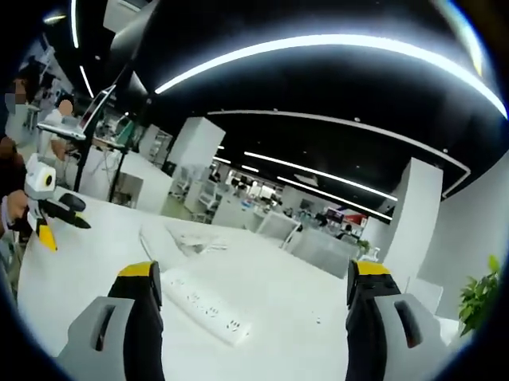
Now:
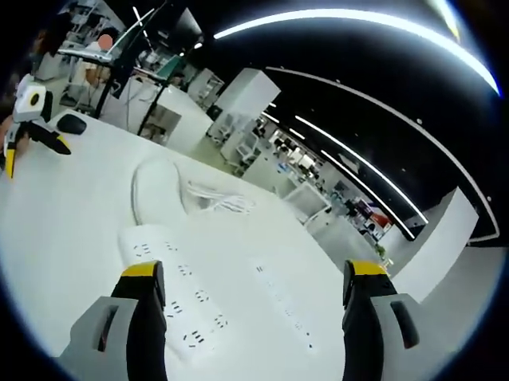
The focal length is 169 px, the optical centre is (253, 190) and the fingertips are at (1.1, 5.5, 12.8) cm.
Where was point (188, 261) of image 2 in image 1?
[201, 289]
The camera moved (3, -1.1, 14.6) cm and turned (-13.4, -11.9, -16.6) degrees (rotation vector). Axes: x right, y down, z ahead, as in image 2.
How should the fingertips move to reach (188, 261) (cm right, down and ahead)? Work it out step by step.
Match in image 1: (201, 289)
Lens distortion: too large to triangulate
Estimated depth ≈ 23.3 cm
Right of the camera ≈ -10.1 cm
Down from the camera ≈ 11.1 cm
Offset = (right, down, depth) - fingertips = (-10.1, 11.1, 23.3) - (1.1, 5.5, 12.8) = (-11.2, 5.6, 10.5) cm
Between the fingers? no
